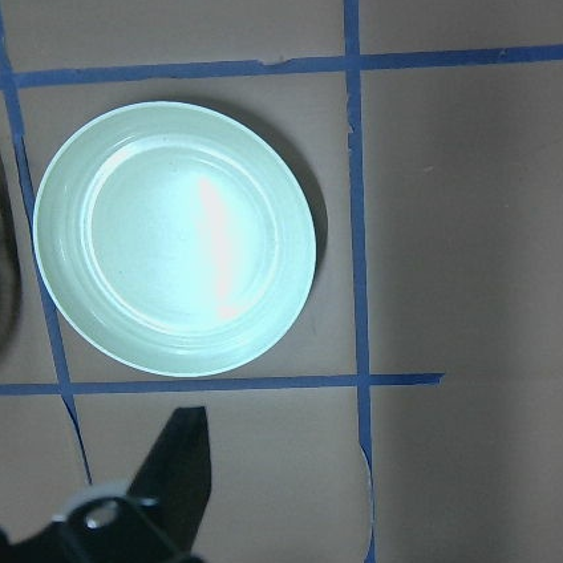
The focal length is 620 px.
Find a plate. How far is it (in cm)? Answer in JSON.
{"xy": [174, 231], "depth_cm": 45.1}
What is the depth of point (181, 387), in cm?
49.7
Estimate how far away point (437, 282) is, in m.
0.464
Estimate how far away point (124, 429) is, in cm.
51.0
